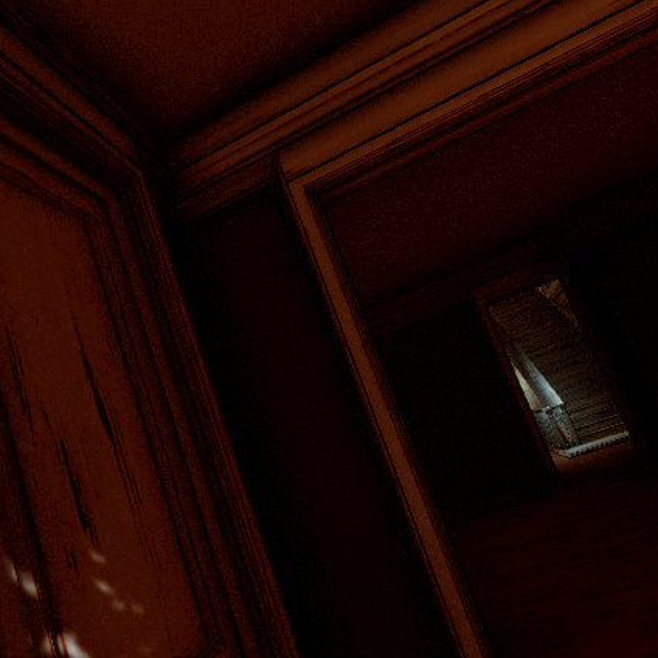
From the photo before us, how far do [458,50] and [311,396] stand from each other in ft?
6.92

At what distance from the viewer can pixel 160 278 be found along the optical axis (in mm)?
2385

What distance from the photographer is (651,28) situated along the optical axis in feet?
9.47

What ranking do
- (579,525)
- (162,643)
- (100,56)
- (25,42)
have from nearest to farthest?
(162,643) → (25,42) → (100,56) → (579,525)

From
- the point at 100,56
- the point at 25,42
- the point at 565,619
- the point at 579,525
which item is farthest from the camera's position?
the point at 579,525

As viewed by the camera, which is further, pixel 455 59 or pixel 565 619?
pixel 565 619

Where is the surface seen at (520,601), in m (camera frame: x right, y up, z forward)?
(1.54, -2.22, 3.90)

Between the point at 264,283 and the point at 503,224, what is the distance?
5.23m

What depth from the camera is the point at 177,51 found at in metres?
2.76

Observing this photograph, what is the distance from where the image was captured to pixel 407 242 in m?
6.67

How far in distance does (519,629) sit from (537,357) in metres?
11.8

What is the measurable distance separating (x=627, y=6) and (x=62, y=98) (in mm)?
2817

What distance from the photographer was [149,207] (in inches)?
101

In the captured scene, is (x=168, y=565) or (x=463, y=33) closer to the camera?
(x=168, y=565)

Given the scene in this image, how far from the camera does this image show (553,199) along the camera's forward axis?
7180 mm

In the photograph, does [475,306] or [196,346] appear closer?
[196,346]

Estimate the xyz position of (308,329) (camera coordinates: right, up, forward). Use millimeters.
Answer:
(-138, -21, 3025)

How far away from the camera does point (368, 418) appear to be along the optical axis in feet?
9.18

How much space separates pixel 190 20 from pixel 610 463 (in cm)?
855

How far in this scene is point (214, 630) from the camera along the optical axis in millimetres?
1760

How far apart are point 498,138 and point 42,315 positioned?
4540 millimetres

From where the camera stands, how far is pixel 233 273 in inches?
126

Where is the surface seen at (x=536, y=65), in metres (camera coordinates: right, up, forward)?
(1.09, 1.38, 2.93)
